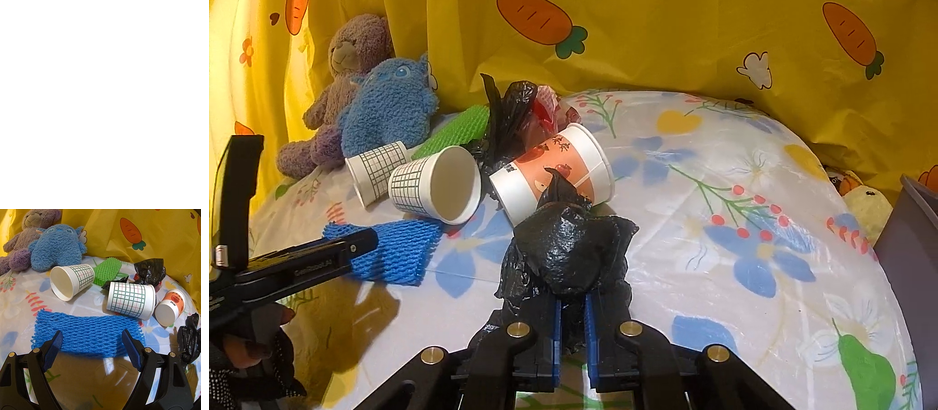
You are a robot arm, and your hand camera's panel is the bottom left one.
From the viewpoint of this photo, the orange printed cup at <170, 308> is 0.145 m away.
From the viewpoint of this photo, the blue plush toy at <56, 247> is 0.209 m away.
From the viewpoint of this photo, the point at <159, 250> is 0.291 m away.
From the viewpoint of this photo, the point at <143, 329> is 0.166 m away.
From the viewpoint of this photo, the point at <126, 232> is 0.285 m away.
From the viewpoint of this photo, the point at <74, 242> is 0.239 m away.
